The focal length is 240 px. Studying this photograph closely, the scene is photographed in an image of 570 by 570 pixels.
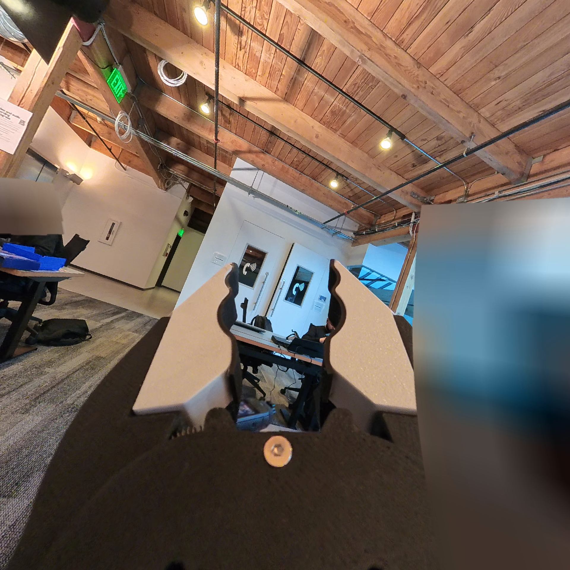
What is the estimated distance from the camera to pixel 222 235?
469.5 centimetres

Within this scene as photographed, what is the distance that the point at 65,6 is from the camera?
7.041 feet

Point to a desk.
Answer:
[262, 336]

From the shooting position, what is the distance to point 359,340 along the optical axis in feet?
0.266

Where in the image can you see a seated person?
[321,331]

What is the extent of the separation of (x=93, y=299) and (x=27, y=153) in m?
3.715

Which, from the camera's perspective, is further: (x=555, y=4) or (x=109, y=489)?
(x=555, y=4)

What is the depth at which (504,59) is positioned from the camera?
72.13 inches

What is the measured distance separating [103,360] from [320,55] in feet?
11.739

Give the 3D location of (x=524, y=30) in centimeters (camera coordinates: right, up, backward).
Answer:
(165.1, 175.6, -165.1)

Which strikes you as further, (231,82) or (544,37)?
(231,82)

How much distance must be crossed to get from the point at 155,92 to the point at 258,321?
3883mm

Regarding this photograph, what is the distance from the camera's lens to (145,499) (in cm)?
4.4

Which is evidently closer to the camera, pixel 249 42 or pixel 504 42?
pixel 504 42

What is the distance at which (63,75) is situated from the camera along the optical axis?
2411 mm

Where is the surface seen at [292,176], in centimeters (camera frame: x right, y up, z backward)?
(13.9, 198.7, -437.9)

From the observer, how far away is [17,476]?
102.2 cm

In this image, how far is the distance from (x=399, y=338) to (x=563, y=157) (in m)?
3.618

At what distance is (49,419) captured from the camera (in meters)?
1.368
